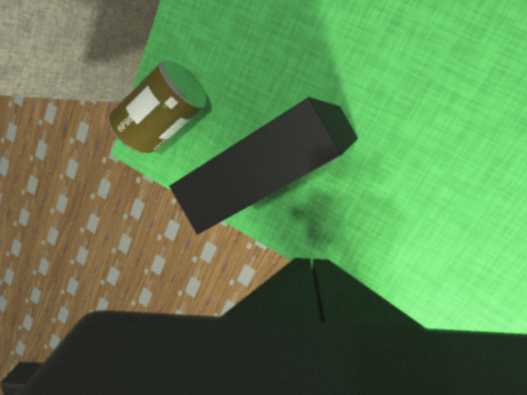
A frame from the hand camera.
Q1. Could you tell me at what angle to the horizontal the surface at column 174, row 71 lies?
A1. ~90°.

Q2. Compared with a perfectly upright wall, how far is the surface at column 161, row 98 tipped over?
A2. ~75°.

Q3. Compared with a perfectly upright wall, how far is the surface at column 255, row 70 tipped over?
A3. ~90°.

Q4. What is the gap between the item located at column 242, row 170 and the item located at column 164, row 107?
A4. ~8.9 cm.

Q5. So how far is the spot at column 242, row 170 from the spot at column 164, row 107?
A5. ~20.7 cm.

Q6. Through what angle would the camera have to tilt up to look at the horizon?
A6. ~67°.

